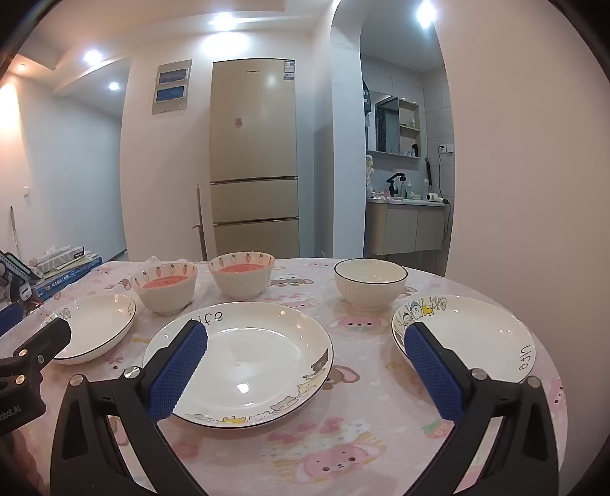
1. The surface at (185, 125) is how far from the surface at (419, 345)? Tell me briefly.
approx 2.035 meters
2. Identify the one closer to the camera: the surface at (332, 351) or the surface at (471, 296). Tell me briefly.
the surface at (332, 351)
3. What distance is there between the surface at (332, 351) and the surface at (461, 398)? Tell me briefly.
roughly 0.171 meters
